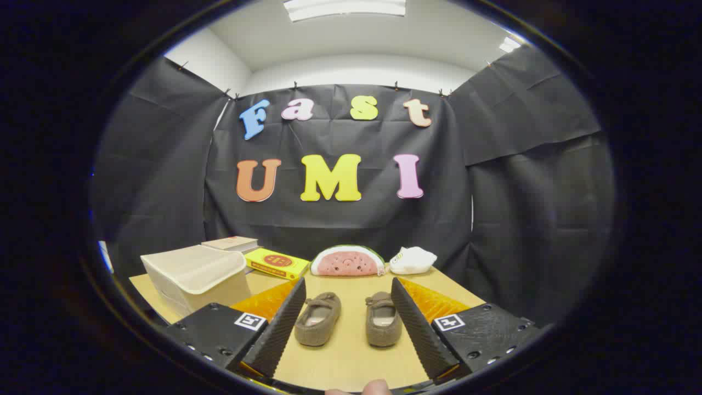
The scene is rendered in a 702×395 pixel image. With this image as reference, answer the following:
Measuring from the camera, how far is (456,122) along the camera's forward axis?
100.6 cm

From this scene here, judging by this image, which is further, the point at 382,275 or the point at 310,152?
the point at 310,152

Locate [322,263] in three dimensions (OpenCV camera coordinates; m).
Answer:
(-0.133, 0.288, 0.652)

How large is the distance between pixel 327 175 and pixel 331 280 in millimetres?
649

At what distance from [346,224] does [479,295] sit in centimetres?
100.5

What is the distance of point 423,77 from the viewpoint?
107.5 cm

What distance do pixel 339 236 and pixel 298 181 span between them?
435mm

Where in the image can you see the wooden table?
[351, 362]

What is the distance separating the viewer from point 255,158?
39.53 inches

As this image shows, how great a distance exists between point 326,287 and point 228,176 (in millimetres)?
1030

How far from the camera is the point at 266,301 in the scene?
0.090m

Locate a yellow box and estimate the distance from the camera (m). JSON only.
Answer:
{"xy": [276, 263], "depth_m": 0.614}

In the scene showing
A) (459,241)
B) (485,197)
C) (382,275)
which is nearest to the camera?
(382,275)

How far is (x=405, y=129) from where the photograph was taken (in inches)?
40.30

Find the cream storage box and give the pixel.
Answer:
[194,277]

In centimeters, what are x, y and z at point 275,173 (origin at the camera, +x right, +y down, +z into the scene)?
(-49.8, -19.2, 100.2)

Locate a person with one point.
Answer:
(375, 387)

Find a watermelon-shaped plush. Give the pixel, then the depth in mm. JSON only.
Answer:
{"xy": [347, 260], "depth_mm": 651}

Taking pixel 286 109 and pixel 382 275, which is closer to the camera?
pixel 382 275

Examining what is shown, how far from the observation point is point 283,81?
1.086m

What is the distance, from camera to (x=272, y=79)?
1.104m

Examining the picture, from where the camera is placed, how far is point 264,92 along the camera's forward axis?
102.4 cm
